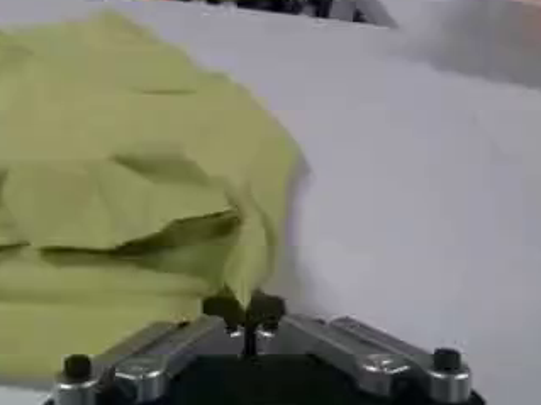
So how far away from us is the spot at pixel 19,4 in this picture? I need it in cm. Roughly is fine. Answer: 48 centimeters
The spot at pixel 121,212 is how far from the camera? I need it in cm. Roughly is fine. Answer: 25 centimeters
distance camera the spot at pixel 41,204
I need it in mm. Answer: 247 millimeters
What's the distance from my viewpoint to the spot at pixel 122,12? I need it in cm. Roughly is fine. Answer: 51 centimeters
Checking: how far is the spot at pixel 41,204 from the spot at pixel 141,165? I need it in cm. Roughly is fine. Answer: 5 centimeters
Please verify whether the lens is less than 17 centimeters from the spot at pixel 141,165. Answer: No
